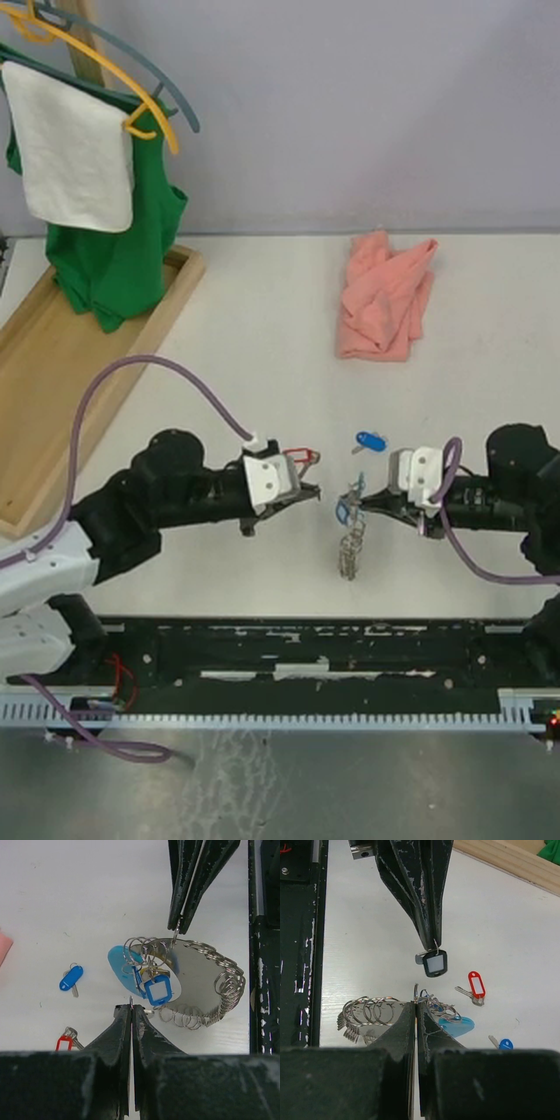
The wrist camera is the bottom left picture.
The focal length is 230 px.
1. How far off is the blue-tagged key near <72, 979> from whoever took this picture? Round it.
14 in
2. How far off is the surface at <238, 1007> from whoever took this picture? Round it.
12 in
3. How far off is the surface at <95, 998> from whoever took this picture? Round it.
14 in
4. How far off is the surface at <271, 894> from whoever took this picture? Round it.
14 in
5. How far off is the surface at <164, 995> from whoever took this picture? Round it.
8 in
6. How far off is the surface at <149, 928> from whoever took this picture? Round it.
15 in
